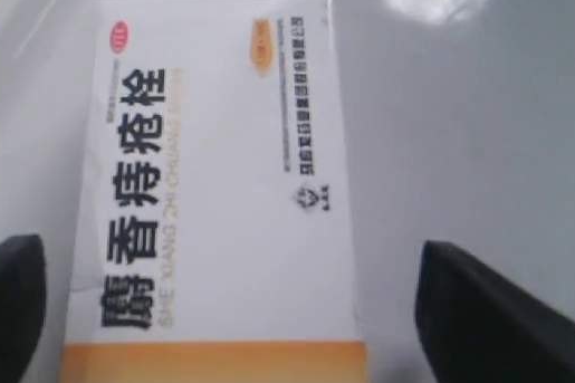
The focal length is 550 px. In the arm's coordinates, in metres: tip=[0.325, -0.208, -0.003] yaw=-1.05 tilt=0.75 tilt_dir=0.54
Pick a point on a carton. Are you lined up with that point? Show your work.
Carton: at (213, 212)
Going straight down, the gripper lands at: (240, 278)
Gap right in the image ≈ -0.006 m
Gap up in the image ≈ 0.012 m
Image right, in the arm's axes = (cos(yaw), sin(yaw)) = (cos(-1.05), sin(-1.05)) = (0.498, -0.867)
Image up, in the arm's axes = (-sin(yaw), cos(yaw)) = (0.867, 0.498)
Move = gap right × image right + gap up × image up = -0.006 × (0.498, -0.867) + 0.012 × (0.867, 0.498) = (0.007, 0.011) m
Goal = tip + move = (0.325, -0.208) + (0.007, 0.011) = (0.332, -0.197) m
Length of the move = √(0.007² + 0.011²) = 0.013 m
Lined up (within 0.02 m)? 0.013 < 0.02, so yes
